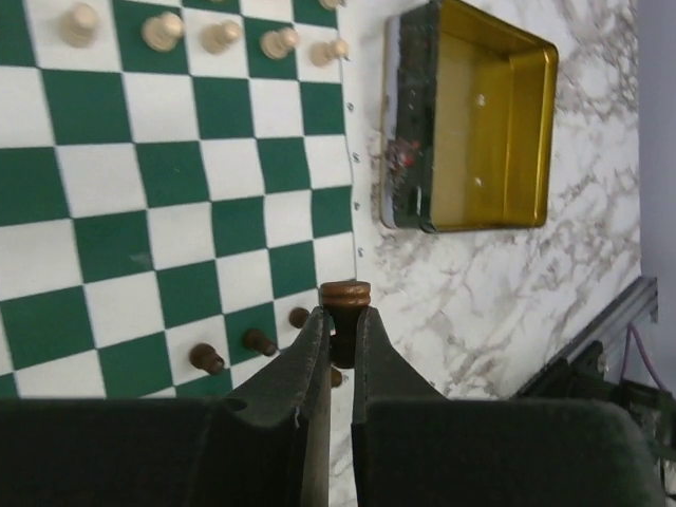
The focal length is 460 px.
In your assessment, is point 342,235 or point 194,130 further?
point 342,235

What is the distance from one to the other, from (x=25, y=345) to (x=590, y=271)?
643 millimetres

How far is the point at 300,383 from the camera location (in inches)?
3.33

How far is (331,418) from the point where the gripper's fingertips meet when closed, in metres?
0.061

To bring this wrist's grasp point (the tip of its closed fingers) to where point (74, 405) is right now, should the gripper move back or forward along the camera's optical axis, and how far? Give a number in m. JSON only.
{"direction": "back", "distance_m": 0.113}

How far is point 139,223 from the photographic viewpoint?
267mm

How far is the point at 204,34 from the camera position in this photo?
274mm

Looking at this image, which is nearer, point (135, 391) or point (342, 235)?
point (135, 391)

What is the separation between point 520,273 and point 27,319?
1.494 ft

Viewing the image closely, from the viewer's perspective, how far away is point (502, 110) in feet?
1.474

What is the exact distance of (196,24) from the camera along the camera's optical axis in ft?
0.895

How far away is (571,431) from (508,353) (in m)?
0.528

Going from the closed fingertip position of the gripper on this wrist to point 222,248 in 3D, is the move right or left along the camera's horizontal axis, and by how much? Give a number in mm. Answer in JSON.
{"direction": "left", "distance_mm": 77}

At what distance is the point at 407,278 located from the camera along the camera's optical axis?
402 millimetres

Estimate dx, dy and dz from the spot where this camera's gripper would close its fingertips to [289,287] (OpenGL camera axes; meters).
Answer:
(-0.037, -0.004, -0.182)

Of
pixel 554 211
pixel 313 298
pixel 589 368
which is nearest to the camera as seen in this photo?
pixel 313 298

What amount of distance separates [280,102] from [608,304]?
61.3 centimetres

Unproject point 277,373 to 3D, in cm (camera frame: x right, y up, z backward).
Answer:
(-1.2, -2.4, -9.0)

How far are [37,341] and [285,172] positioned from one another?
17.2cm

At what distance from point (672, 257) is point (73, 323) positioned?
2.776 ft

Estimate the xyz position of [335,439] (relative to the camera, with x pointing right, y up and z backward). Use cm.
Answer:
(0.0, -3.8, -9.4)

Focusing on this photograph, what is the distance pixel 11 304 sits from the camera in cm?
23.6

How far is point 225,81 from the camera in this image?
28.7 centimetres

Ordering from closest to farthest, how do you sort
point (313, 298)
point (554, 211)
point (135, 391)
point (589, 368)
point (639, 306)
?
point (135, 391) < point (313, 298) < point (554, 211) < point (589, 368) < point (639, 306)

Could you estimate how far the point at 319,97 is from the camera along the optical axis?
1.072 ft

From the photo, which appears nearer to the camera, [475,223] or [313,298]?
[313,298]

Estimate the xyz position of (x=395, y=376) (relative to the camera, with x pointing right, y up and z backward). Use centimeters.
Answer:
(1.1, -2.4, -8.8)
